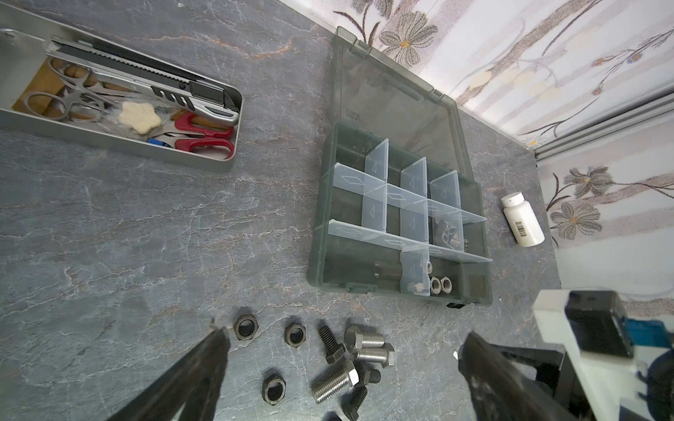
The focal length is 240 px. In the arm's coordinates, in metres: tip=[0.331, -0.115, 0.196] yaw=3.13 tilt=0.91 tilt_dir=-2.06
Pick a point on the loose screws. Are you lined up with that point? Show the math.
Loose screws: at (364, 349)
Where the gripper would land if lowered straight down: (252, 309)
Error right in the image ≈ 0.129 m
Error up in the image ≈ -0.047 m
Image right, in the arm's axes = (cos(yaw), sin(yaw)) = (cos(3.13), sin(3.13)) = (-1.000, 0.012)
Image up, in the arm's axes = (-sin(yaw), cos(yaw)) = (-0.012, -1.000)
Move = error right × image right + error up × image up = 0.129 × (-1.000, 0.012) + (-0.047) × (-0.012, -1.000) = (-0.128, 0.049) m
Target = tip + move = (0.331, -0.115) + (-0.128, 0.049) = (0.203, -0.066) m
Distance to move = √((-0.128)² + 0.049²) = 0.137 m
Lined up (within 0.02 m)? 0.137 ≥ 0.02, so no
